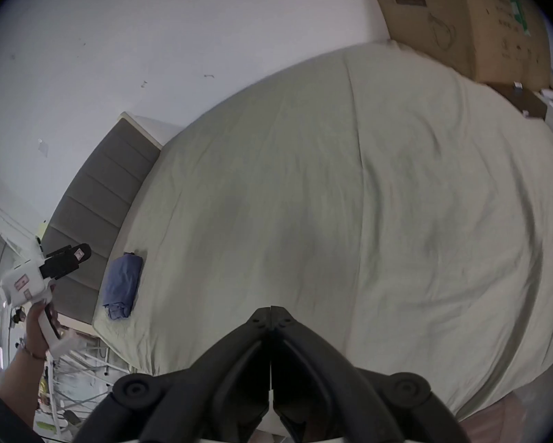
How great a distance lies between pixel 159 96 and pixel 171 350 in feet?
4.02

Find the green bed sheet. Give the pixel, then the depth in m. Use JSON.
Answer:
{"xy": [331, 196], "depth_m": 0.290}

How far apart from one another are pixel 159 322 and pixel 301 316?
0.31 meters

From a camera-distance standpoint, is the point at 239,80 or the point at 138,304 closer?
the point at 138,304

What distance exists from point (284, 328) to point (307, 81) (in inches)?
28.68

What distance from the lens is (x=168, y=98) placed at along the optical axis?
34.23 inches

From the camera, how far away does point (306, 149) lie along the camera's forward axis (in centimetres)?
37.1

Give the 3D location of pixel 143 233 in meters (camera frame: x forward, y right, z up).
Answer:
(0.569, -0.455, -0.039)

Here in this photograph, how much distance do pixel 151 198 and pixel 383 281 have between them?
32.40 inches

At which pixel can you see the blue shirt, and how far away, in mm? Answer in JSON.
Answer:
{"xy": [122, 291], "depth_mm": 405}

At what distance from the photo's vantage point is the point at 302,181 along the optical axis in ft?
1.09

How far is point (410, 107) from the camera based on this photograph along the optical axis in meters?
0.30

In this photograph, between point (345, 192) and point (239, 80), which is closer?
point (345, 192)

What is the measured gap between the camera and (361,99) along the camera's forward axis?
1.245 ft

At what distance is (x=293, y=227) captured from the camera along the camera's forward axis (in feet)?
0.97

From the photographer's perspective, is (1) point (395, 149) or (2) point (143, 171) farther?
(2) point (143, 171)

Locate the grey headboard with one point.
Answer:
(96,214)

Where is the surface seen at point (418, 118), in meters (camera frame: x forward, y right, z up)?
(0.280, 0.274, 0.199)

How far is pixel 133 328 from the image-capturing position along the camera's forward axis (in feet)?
1.17

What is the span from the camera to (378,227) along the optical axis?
23.4cm
